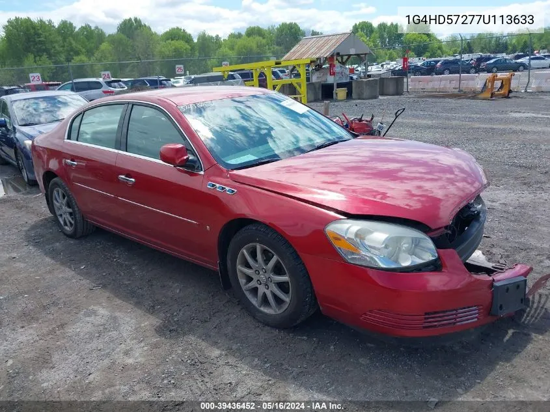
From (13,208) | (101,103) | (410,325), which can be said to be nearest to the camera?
(410,325)

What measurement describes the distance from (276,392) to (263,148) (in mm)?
1855

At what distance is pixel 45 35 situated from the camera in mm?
70375

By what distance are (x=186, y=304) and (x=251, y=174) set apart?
3.99ft

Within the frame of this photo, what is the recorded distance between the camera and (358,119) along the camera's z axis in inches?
319

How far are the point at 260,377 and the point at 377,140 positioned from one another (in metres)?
2.37

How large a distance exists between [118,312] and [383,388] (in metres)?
2.15

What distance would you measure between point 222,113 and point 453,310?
2.38 m

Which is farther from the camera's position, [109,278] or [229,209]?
[109,278]

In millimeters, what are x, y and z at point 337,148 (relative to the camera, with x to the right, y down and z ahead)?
(509, -472, 4043)

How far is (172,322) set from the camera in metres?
3.65

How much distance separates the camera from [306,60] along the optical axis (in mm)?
16875

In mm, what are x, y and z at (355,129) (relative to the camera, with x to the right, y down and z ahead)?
(1222, -1173, 7578)

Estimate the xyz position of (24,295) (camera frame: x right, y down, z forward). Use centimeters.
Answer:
(-217, 78, 429)

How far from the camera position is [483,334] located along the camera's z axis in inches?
125

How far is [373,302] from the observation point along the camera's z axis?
2.79 meters

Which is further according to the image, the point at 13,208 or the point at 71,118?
the point at 13,208

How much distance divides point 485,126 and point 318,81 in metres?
12.7

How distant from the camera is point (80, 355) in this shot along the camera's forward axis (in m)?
3.32

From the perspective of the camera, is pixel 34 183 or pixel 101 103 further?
pixel 34 183

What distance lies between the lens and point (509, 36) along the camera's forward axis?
22.8 m

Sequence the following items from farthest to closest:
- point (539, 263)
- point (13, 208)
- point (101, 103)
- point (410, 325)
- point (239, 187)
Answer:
1. point (13, 208)
2. point (101, 103)
3. point (539, 263)
4. point (239, 187)
5. point (410, 325)

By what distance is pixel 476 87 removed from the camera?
23266 millimetres
